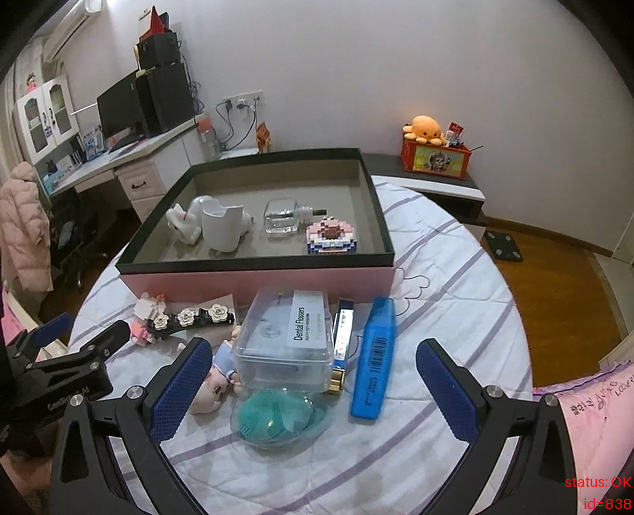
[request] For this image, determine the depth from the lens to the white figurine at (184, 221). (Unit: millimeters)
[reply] around 263 mm
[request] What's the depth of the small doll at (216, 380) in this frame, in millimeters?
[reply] around 156 mm
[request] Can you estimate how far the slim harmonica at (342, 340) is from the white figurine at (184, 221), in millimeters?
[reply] around 227 mm
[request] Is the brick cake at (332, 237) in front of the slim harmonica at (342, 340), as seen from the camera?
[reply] nope
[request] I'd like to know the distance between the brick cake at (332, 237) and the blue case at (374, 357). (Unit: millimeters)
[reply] around 127 mm
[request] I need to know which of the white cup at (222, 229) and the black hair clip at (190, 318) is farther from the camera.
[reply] the white cup
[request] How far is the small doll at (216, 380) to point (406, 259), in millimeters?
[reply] around 214 mm
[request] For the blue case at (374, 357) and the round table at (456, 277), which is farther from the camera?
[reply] the round table
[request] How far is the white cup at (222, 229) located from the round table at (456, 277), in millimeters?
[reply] around 251 mm
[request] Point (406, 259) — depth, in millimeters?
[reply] around 247 mm
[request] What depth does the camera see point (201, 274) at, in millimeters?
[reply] around 198 mm
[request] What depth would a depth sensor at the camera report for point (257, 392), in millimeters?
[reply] around 150 mm
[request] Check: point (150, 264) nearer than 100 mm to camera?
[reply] nope
